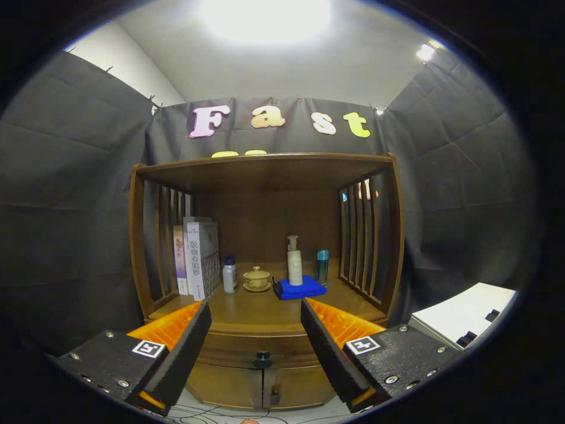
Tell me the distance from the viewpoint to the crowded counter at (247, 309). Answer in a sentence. The estimated depth of the crowded counter at (247, 309) from the camera is 42.2 cm.
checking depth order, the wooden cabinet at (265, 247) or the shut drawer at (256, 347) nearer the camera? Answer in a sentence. Of the two, the wooden cabinet at (265, 247) and the shut drawer at (256, 347), the one nearest the camera is the shut drawer.
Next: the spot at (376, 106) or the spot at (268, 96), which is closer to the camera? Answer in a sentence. Of the two, the spot at (376, 106) and the spot at (268, 96), the one nearest the camera is the spot at (268, 96).
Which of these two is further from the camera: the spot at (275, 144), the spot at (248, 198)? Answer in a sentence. In this photo, of the spot at (275, 144) and the spot at (248, 198), the more distant one is the spot at (275, 144).
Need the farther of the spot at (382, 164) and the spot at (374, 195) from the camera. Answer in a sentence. Comparing how far the spot at (382, 164) and the spot at (374, 195) are from the camera, the farther is the spot at (374, 195).
